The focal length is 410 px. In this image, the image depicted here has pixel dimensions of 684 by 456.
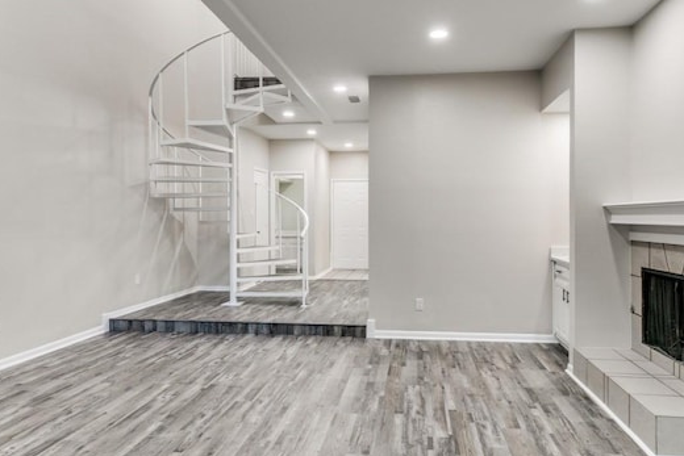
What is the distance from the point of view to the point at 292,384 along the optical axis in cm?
321

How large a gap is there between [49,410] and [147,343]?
1467mm

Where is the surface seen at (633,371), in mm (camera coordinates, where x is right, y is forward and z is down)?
(1933, 2639, 949)

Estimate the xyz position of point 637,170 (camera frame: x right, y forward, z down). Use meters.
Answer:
(2.21, 2.94, -0.43)

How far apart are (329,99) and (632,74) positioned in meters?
3.21

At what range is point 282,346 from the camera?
419cm

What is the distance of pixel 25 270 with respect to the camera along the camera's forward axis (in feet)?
12.8

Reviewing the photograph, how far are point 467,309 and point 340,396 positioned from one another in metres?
1.79

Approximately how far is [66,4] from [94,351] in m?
3.42

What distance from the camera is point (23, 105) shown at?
385cm

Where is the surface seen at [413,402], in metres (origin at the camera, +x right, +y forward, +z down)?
(0.50, 2.82, 1.19)

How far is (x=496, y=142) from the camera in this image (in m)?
4.05

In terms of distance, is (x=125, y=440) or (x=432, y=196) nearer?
(x=125, y=440)

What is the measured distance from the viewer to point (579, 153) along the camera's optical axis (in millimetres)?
3077

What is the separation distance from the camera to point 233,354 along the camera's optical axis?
3978 mm

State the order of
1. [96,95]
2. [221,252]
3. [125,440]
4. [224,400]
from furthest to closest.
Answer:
[221,252]
[96,95]
[224,400]
[125,440]

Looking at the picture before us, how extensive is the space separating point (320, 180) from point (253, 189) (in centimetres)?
154

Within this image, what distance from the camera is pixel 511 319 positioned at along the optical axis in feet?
13.4

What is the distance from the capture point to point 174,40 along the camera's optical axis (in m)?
5.94

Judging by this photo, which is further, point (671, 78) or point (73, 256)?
point (73, 256)

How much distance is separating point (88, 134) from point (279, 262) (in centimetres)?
253

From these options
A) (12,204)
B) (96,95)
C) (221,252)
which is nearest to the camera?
(12,204)

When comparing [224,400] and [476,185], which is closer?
[224,400]
